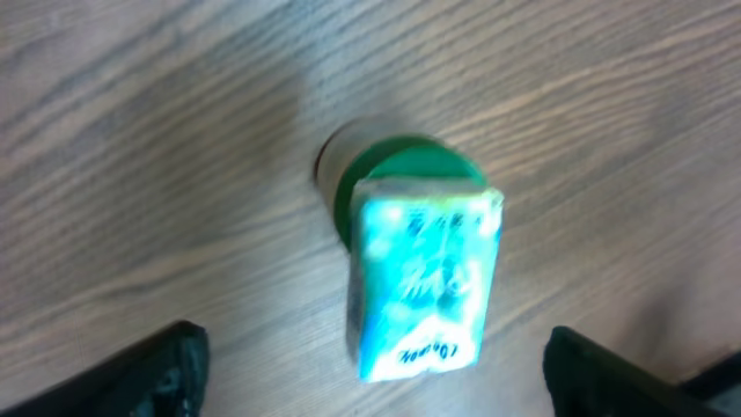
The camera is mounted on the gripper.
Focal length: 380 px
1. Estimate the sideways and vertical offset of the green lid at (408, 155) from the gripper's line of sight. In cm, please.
Right: 1.5 cm; up: 2.7 cm.
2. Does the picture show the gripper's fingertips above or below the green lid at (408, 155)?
Below.
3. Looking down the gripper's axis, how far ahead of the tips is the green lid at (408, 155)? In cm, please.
6.7 cm.
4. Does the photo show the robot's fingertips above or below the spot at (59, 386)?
Above.
